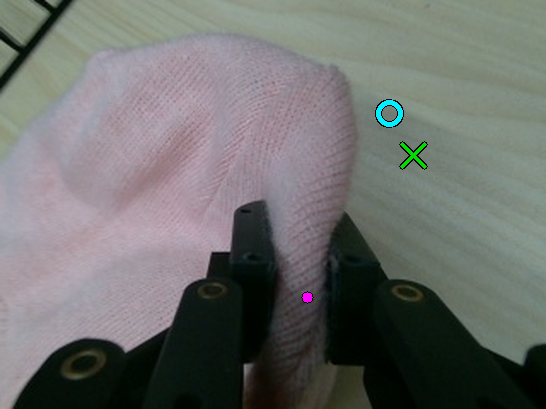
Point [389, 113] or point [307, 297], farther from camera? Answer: point [389, 113]
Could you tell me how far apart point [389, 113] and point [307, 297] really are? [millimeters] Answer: 103
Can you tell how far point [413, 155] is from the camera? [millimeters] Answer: 150
